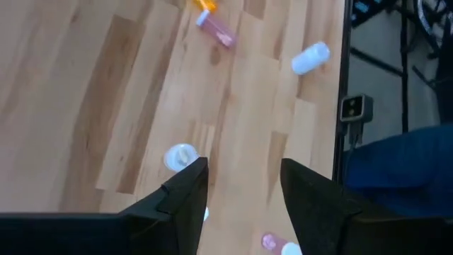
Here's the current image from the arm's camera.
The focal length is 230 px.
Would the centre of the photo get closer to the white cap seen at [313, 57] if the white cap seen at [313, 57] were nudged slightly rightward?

no

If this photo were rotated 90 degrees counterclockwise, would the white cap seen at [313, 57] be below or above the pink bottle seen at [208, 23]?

above

